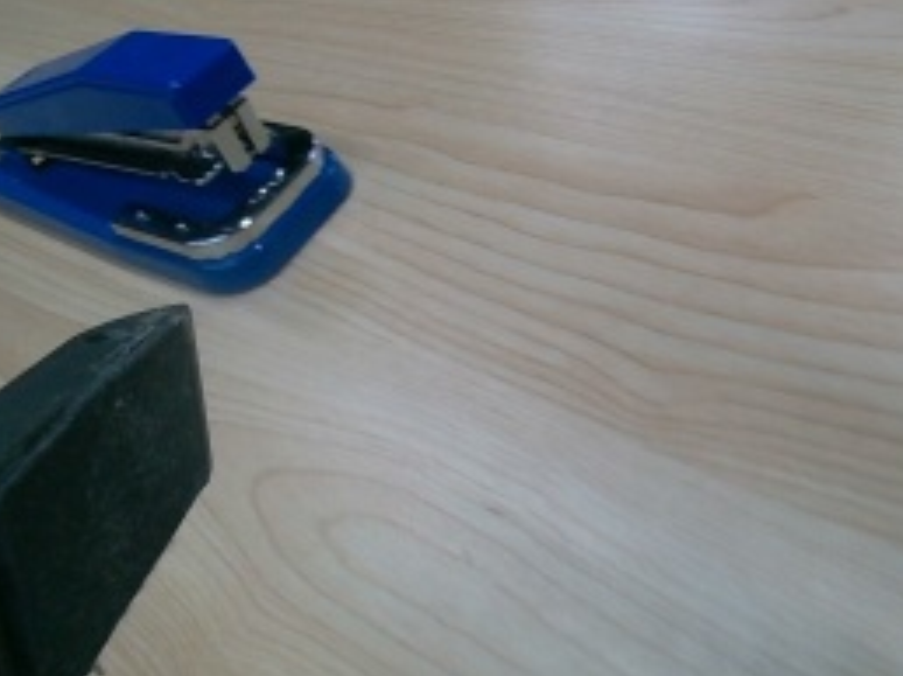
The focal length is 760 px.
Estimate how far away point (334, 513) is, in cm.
15.8
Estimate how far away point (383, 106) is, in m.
0.264
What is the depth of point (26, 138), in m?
0.246
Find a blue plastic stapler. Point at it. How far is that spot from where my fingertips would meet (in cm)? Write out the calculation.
Where the fingertips would meet: pixel (576, 334), depth ≈ 11.2 cm
Blue plastic stapler: pixel (145, 166), depth ≈ 22.0 cm
Ahead = object depth − fingertip depth = 22.0 − 11.2 = 10.8 cm
Right of the fingertips ≈ -11.6 cm
Down from the fingertips ≈ -4.2 cm
Total distance = √(ahead² + right² + down²) = √(10.8² + (-11.6)² + (-4.2)²) = 16.4 cm
